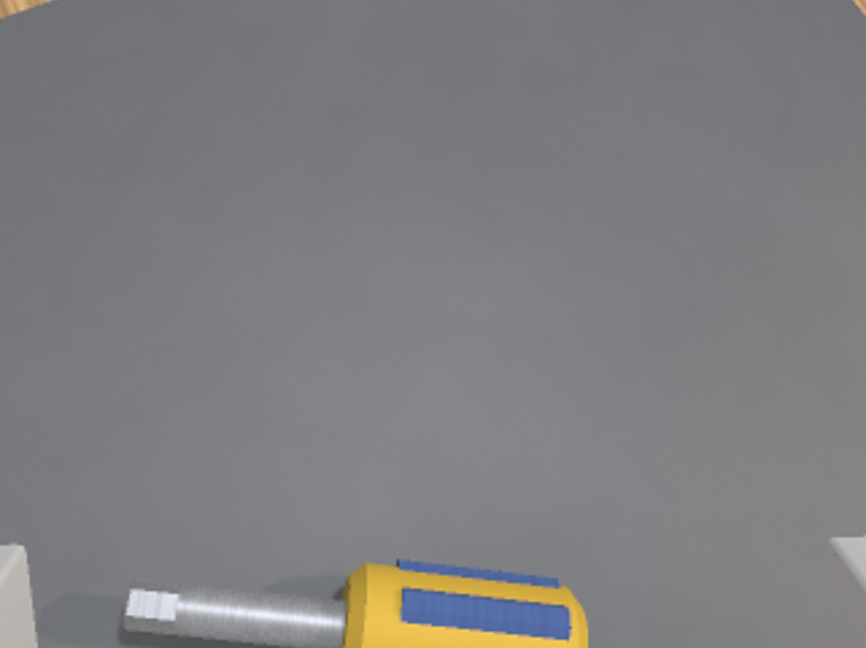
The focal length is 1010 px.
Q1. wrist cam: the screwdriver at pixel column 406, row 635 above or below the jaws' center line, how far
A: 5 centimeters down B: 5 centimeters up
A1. A

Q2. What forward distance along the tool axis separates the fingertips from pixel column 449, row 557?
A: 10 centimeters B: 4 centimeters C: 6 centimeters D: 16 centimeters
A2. A

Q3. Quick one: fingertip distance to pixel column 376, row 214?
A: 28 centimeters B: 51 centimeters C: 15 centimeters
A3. C

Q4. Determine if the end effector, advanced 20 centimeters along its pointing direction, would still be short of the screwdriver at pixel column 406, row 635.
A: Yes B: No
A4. B

